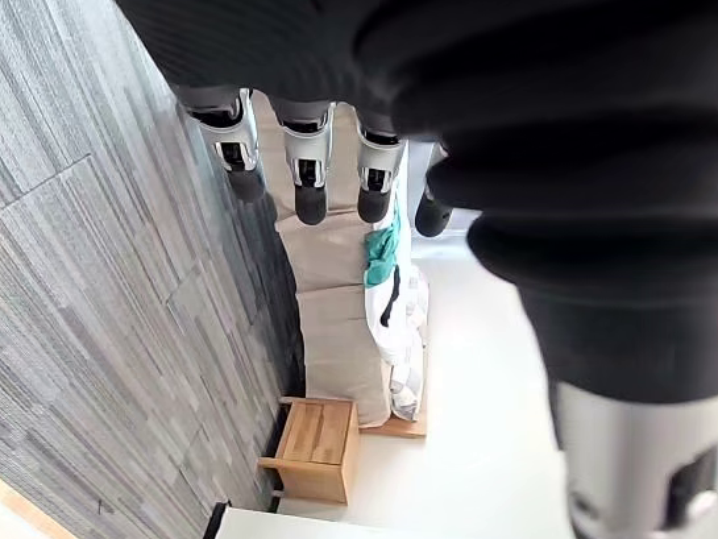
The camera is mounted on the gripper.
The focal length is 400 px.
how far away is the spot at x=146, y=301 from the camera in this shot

About 41.8 inches.

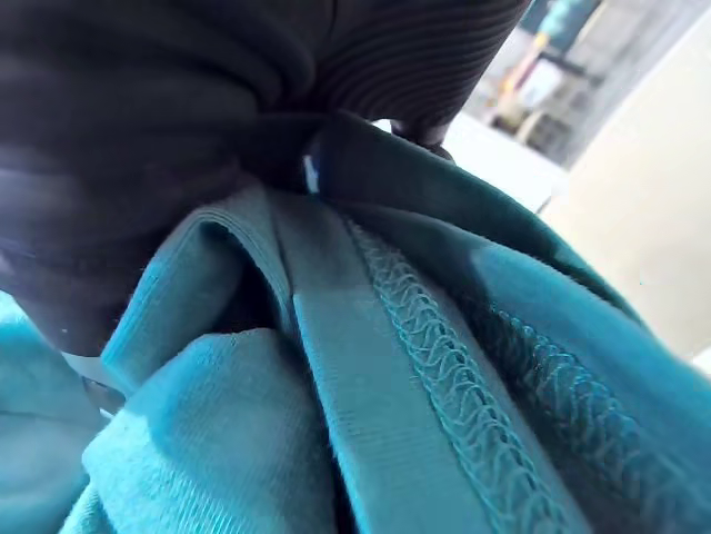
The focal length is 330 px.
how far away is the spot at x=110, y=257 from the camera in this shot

About 2.3 inches.

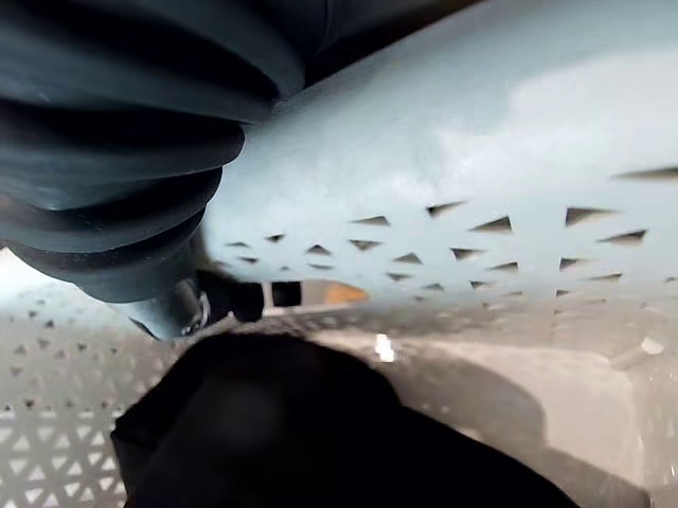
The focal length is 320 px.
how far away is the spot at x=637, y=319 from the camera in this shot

About 5.2 inches.

